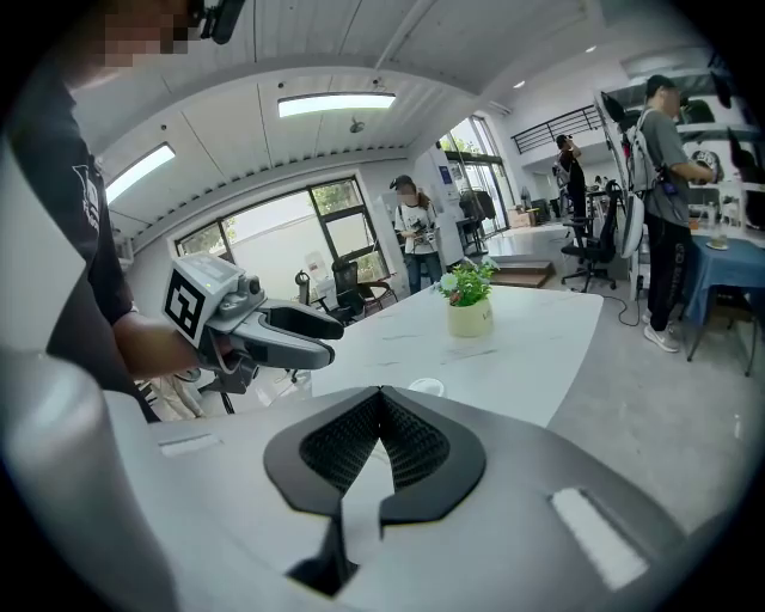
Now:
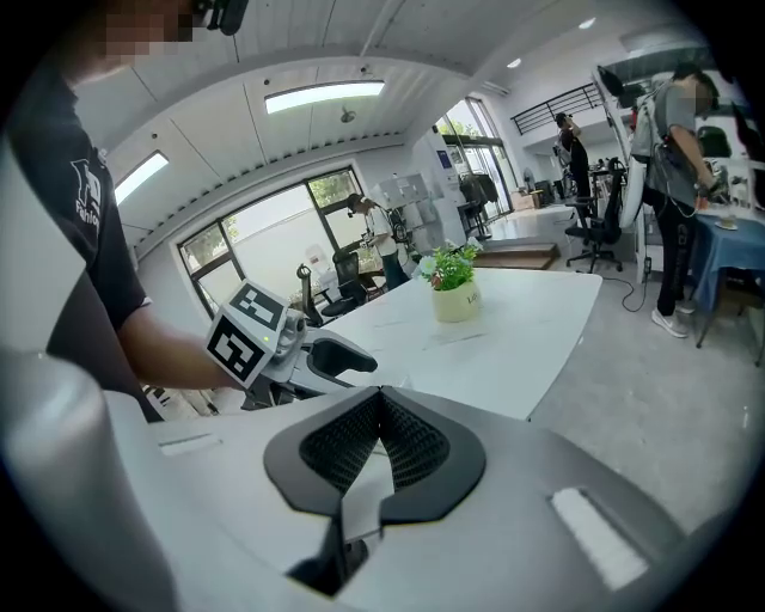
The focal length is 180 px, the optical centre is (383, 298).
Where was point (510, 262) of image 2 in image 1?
[506, 278]
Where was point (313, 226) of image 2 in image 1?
[314, 233]
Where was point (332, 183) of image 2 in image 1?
[334, 192]
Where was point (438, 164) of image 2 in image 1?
[439, 179]
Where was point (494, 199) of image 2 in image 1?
[491, 215]
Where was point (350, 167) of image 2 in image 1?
[354, 177]
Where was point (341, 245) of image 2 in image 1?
[340, 254]
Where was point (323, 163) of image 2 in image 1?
[327, 171]
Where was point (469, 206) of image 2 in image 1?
[467, 221]
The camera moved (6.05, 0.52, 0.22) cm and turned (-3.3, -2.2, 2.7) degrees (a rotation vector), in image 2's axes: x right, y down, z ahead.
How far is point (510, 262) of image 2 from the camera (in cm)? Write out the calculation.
Same point in image 1: (506, 278)
Lens distortion: too large to triangulate
Estimated depth ~ 213.4 cm
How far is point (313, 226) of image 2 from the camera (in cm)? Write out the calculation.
Same point in image 1: (314, 233)
Lens distortion: small
Corrected for the turn = (314, 233) rotated by (3.3, 2.2, -2.7) degrees = (317, 225)
Parallax in x = 317 - 313 = 4 px, too small to triangulate
Estimated depth ~ 301.5 cm
